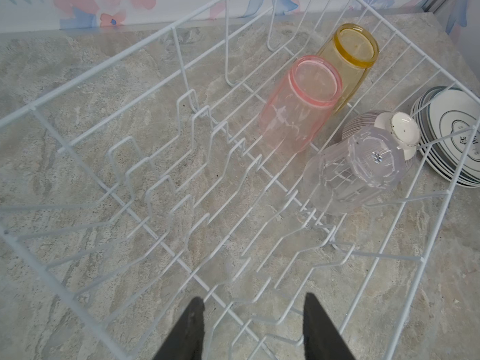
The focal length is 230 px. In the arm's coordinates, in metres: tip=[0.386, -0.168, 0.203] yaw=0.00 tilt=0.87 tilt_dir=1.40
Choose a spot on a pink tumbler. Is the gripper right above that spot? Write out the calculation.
Pink tumbler: at (296, 111)
Spot straight below the gripper: (216, 290)
Error right in the picture: about 0.073 m
Error up in the picture: about 0.170 m
Picture right, in the arm's axes = (cos(yaw), sin(yaw)) = (cos(0.00), sin(0.00)) = (1.000, 0.000)
Picture up, in the arm's axes = (-sin(yaw), cos(yaw)) = (0.000, 1.000)
Move = error right * picture right + error up * picture up = 0.073 * (1.000, 0.000) + 0.170 * (0.000, 1.000) = (0.073, 0.170) m
Target = tip + move = (0.386, -0.168) + (0.073, 0.170) = (0.459, 0.002) m
Length of the move = sqrt(0.073^2 + 0.170^2) = 0.185 m
Lined up (within 0.02 m)? 0.185 >= 0.02, so no
